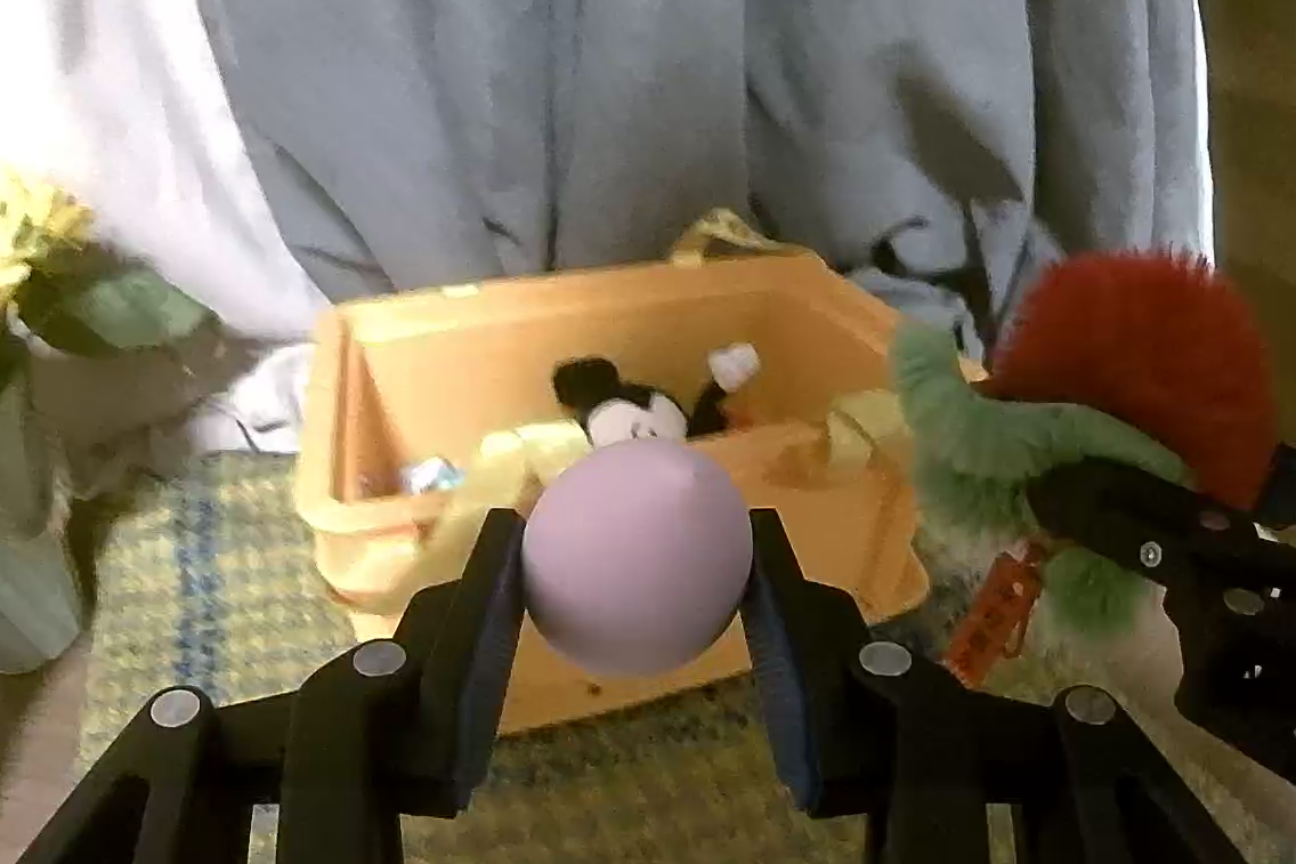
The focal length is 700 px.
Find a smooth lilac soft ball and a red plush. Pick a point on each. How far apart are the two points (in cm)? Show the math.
Smooth lilac soft ball: at (641, 533), depth: about 9.9 cm
Red plush: at (1142, 338), depth: about 11.6 cm
Offset in the image plane: about 10.8 cm
Depth offset = 11.6 - 9.9 = 1.7 cm
Straight-line distance = sqrt(offset in the image plane^2 + depth offset^2) = sqrt(10.8^2 + 1.7^2) = 10.9 cm
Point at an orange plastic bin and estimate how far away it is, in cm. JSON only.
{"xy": [420, 373], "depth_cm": 37.3}
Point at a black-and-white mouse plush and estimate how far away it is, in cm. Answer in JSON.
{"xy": [616, 410], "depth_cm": 36.6}
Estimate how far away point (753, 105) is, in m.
0.48
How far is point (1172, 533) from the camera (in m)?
0.09
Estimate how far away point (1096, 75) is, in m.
0.34
